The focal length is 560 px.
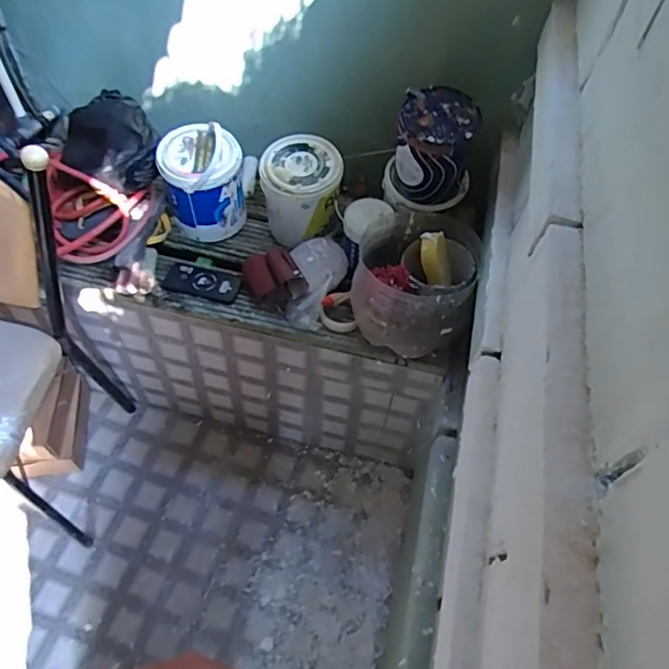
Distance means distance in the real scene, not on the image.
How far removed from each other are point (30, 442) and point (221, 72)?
0.978 metres

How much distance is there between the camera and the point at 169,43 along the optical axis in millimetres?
1207

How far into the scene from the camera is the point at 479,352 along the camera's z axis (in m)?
0.921

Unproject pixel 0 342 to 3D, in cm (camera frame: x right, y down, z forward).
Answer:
(-70.4, 1.7, 118.9)

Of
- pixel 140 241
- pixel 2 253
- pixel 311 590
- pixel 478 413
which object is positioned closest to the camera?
pixel 478 413

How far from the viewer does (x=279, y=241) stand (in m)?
1.347

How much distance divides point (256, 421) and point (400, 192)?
0.769m

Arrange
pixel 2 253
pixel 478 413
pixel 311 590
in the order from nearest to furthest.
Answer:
pixel 478 413
pixel 2 253
pixel 311 590

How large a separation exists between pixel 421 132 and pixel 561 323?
59.6 centimetres

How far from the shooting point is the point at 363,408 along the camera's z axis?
54.68 inches

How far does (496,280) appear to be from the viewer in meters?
0.981

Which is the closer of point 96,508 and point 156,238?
point 156,238

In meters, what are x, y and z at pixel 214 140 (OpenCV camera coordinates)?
(-0.257, -0.417, 1.212)

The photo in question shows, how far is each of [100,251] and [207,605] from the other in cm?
88.6

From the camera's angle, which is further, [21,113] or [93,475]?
[93,475]

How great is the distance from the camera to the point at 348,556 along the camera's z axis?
1475mm

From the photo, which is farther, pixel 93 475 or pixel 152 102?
pixel 93 475

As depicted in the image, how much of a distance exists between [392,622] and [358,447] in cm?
44.3

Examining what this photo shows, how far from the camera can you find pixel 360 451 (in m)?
1.593

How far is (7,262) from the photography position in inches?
43.52

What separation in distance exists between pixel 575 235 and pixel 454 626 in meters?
0.498

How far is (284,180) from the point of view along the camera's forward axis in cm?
121.7

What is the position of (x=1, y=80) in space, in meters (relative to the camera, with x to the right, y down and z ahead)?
(-0.740, -0.564, 1.254)
